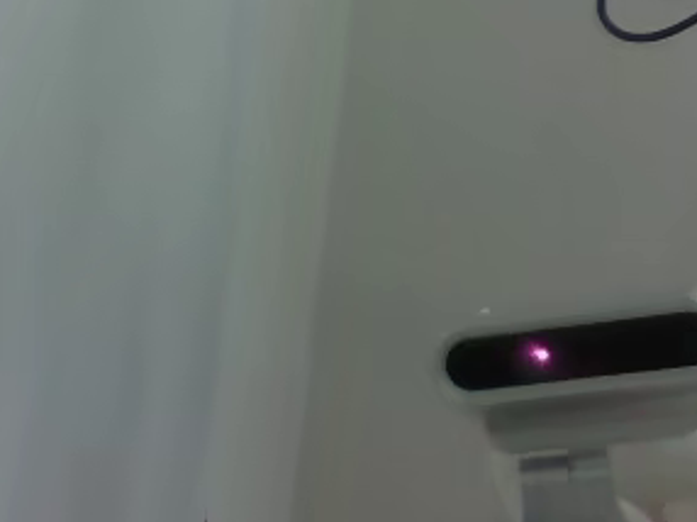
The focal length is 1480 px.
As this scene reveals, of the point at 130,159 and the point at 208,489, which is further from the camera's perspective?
the point at 208,489

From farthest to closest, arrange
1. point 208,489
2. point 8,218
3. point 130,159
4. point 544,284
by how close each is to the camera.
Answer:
1. point 544,284
2. point 208,489
3. point 130,159
4. point 8,218

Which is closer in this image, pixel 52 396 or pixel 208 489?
pixel 52 396

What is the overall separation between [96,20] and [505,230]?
765 millimetres

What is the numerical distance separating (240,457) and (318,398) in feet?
0.753

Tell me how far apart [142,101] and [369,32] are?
0.641 metres

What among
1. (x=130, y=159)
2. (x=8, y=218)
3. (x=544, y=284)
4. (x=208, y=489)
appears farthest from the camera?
(x=544, y=284)

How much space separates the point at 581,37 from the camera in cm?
166.9

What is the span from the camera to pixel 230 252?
4.437 ft

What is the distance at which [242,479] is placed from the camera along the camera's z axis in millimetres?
1474

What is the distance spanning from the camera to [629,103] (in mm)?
1658

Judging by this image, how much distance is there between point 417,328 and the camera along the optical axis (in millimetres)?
1666

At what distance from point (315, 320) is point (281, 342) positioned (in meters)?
0.123

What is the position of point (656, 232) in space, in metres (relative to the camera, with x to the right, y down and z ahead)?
(0.329, -0.032, 1.645)

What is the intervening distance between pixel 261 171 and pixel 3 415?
545 millimetres

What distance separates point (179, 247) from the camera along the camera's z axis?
1216mm

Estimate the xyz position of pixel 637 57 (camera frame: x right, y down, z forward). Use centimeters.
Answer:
(31.4, -22.4, 166.1)

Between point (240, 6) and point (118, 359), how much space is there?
0.360m

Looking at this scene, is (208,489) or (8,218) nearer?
(8,218)

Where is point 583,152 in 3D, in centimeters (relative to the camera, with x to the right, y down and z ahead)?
(25.6, -12.0, 165.9)

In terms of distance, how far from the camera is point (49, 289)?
0.972m

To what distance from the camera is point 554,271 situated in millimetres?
1654

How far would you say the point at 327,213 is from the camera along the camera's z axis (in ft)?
5.530
